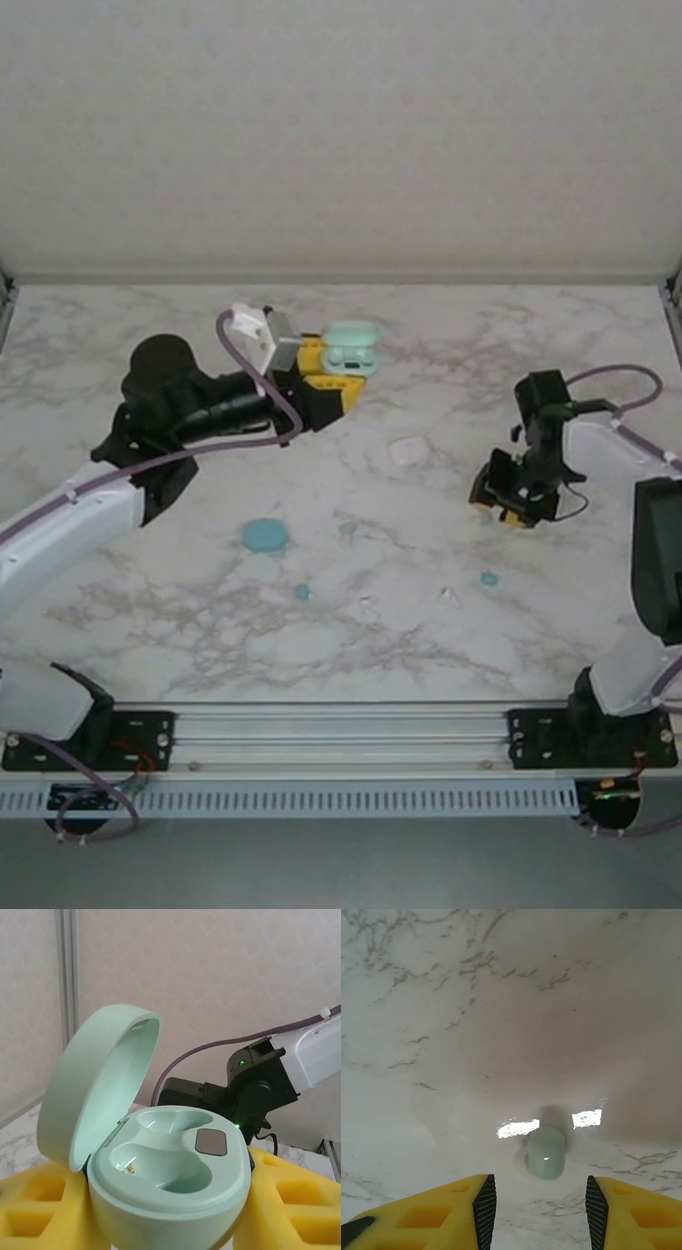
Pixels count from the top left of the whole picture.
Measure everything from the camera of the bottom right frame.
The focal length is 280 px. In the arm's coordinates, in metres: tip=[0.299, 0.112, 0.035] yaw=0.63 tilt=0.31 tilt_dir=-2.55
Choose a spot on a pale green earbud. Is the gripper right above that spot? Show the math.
Pale green earbud: at (546, 1153)
Where the gripper would land: (553, 1162)
Offset right in the image ≈ -0.003 m
Offset up in the image ≈ 0.002 m
Image right, in the arm's axes = (cos(yaw), sin(yaw)) = (cos(0.63), sin(0.63)) = (0.808, 0.589)
Image up, in the arm's axes = (-sin(yaw), cos(yaw)) = (-0.589, 0.808)
Move = offset right × image right + offset up × image up = -0.003 × (0.808, 0.589) + 0.002 × (-0.589, 0.808) = (-0.004, 0.000) m
Goal = tip + move = (0.299, 0.112) + (-0.004, 0.000) = (0.295, 0.112) m
Distance to move = √((-0.004)² + 0.000²) = 0.004 m
Lined up (within 0.02 m)? 0.004 < 0.02, so yes
